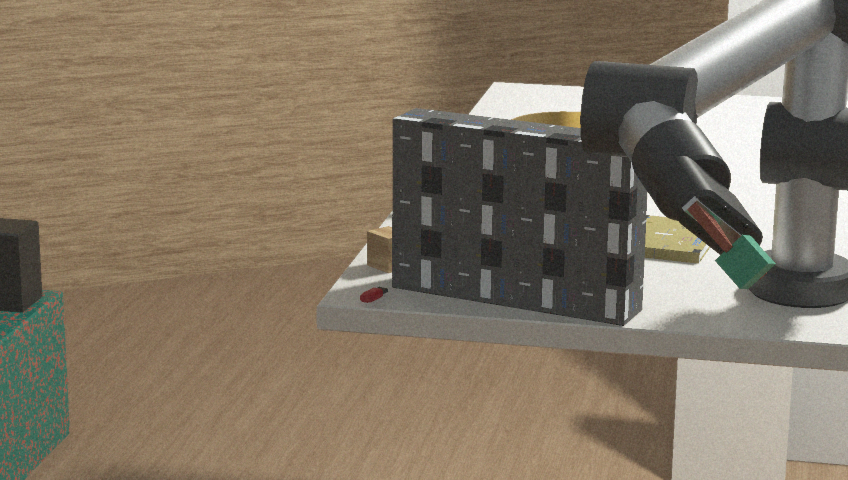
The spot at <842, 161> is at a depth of 2.1 m.
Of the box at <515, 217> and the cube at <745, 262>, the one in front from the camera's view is the cube.
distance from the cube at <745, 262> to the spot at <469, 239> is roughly 0.5 m
